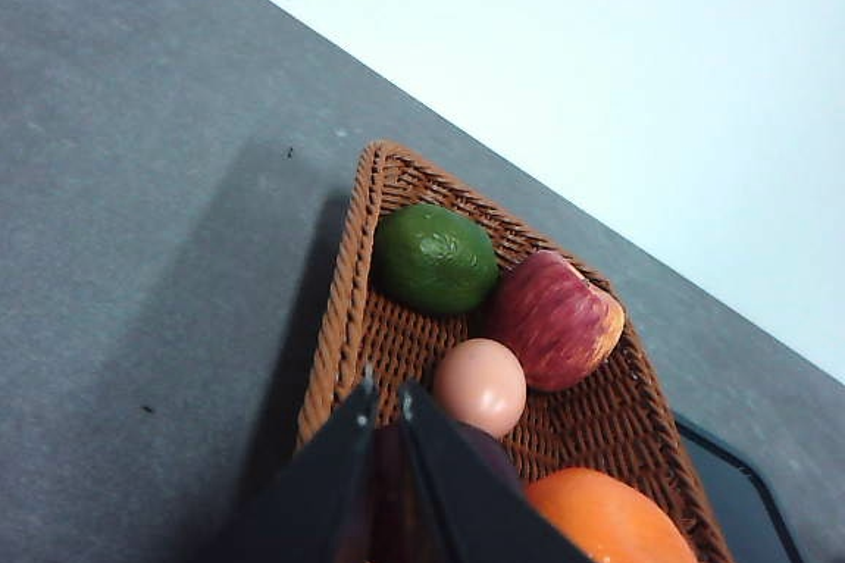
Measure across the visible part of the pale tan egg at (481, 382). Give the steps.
Physical size ~ 4.3 cm
Endpoints: (439, 362), (525, 404)
Size in the image = sqrt((525 - 439)**2 + (404 - 362)**2) = 96 px
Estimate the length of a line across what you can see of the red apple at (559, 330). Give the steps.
Physical size ~ 7.0 cm
Endpoints: (504, 276), (597, 368)
Size in the image = sqrt((597 - 504)**2 + (368 - 276)**2) = 131 px
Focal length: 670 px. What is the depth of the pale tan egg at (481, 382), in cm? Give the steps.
Distance = focal length * physical size / size in the image = 670 * 4.3 / 96 = 30.0 cm
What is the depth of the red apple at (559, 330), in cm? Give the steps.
Distance = focal length * physical size / size in the image = 670 * 7.0 / 131 = 35.8 cm
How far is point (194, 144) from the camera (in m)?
0.397
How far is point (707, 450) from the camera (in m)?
0.494
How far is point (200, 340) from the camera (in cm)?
28.4
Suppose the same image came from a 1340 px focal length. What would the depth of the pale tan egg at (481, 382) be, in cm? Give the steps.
Distance = focal length * physical size / size in the image = 1340 * 4.3 / 96 = 60.0 cm
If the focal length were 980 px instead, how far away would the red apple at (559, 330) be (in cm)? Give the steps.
Distance = focal length * physical size / size in the image = 980 * 7.0 / 131 = 52.4 cm
